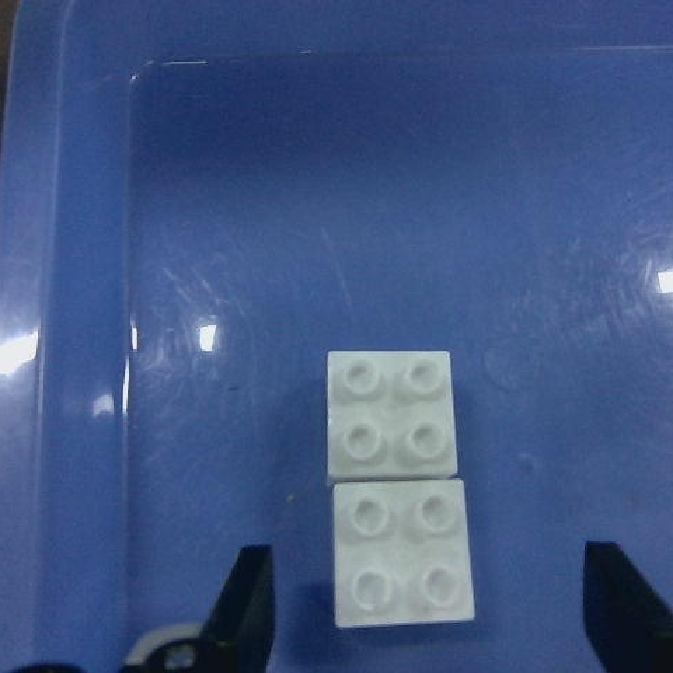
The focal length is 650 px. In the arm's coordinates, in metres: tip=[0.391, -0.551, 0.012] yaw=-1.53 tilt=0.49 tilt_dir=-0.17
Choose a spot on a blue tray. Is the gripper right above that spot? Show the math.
Blue tray: at (567, 195)
Where the gripper would land: (428, 575)
Gap right in the picture: about 0.052 m
Gap up in the picture: about 0.116 m
Picture right, in the arm's axes = (cos(yaw), sin(yaw)) = (cos(-1.53), sin(-1.53)) = (0.041, -0.999)
Picture up, in the arm's axes = (-sin(yaw), cos(yaw)) = (0.999, 0.041)
Move = gap right * picture right + gap up * picture up = 0.052 * (0.041, -0.999) + 0.116 * (0.999, 0.041) = (0.118, -0.047) m
New position = tip + move = (0.391, -0.551) + (0.118, -0.047) = (0.509, -0.598) m
Length of the move = sqrt(0.118^2 + (-0.047)^2) = 0.127 m
Lined up (within 0.02 m)? 0.127 >= 0.02, so no
